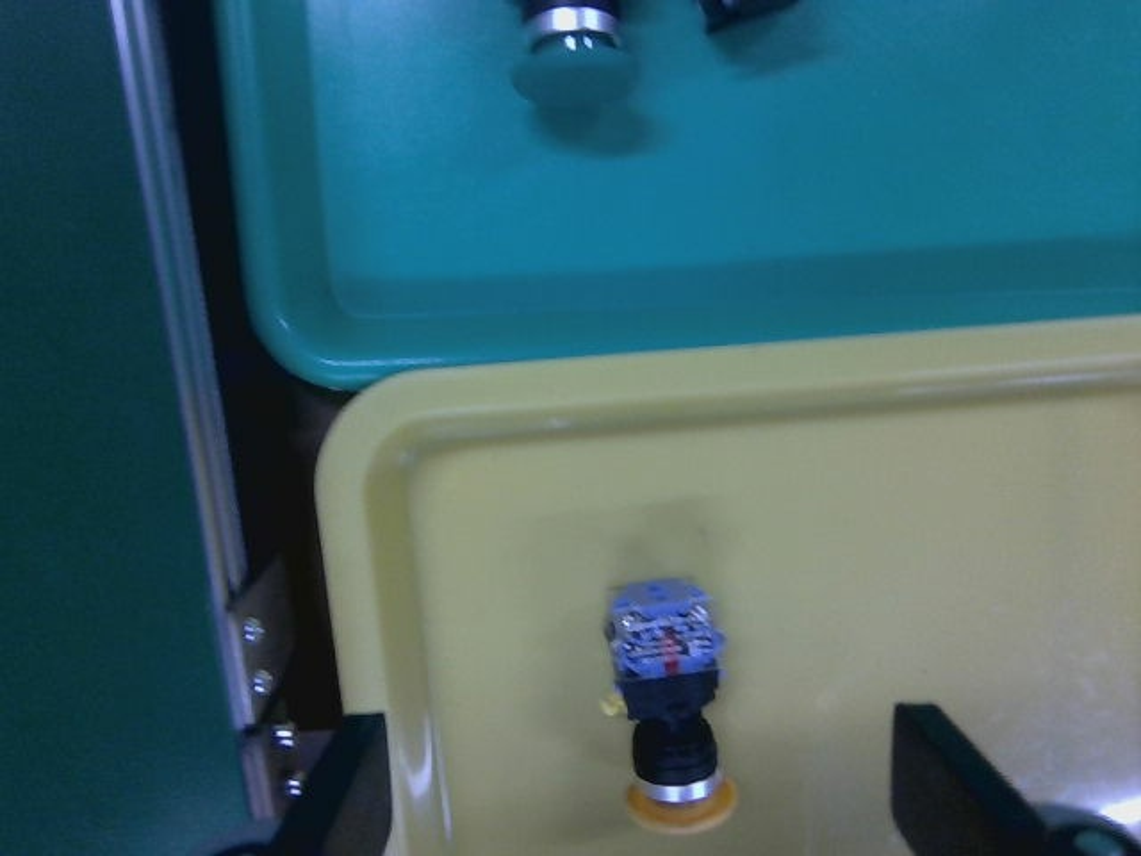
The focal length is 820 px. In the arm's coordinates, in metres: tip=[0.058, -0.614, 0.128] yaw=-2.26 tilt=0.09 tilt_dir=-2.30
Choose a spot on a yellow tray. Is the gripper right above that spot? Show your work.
Yellow tray: pixel (901, 512)
Where the gripper would land: (577, 560)
Offset right in the image ≈ 0.116 m
Offset up in the image ≈ 0.014 m
Image right, in the arm's axes = (cos(yaw), sin(yaw)) = (cos(-2.26), sin(-2.26)) = (-0.636, -0.772)
Image up, in the arm's axes = (-sin(yaw), cos(yaw)) = (0.772, -0.636)
Move = offset right · image right + offset up · image up = 0.116 · (-0.636, -0.772) + 0.014 · (0.772, -0.636) = (-0.063, -0.098) m
New position = tip + move = (0.058, -0.614) + (-0.063, -0.098) = (-0.005, -0.712) m
Length of the move = √((-0.063)² + (-0.098)²) = 0.117 m
Lined up (within 0.02 m)? 0.117 ≥ 0.02, so no
